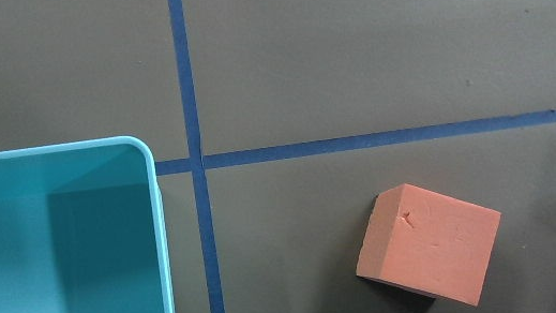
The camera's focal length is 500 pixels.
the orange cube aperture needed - 7.8cm
